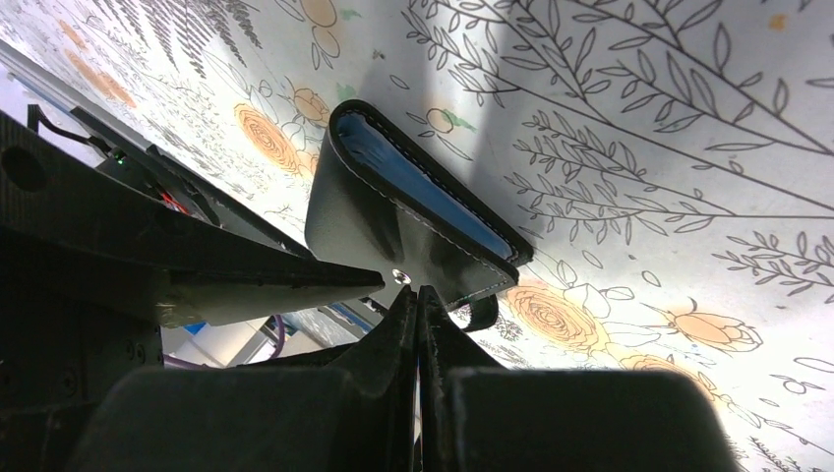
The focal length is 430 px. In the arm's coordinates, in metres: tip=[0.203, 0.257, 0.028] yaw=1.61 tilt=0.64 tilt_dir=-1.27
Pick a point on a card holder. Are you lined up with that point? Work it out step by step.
Card holder: pixel (400, 223)
Spot straight below the gripper: (430, 278)
Error right in the picture: about -0.011 m
Error up in the picture: about 0.026 m
Picture right, in the arm's axes = (cos(yaw), sin(yaw)) = (cos(1.61), sin(1.61)) = (-0.039, 0.999)
Picture up, in the arm's axes = (-sin(yaw), cos(yaw)) = (-0.999, -0.039)
Move = error right * picture right + error up * picture up = -0.011 * (-0.039, 0.999) + 0.026 * (-0.999, -0.039) = (-0.026, -0.012) m
Goal = tip + move = (0.203, 0.257) + (-0.026, -0.012) = (0.177, 0.245) m
Length of the move = sqrt((-0.026)^2 + (-0.012)^2) = 0.029 m
Lined up (within 0.02 m)? 0.029 >= 0.02, so no
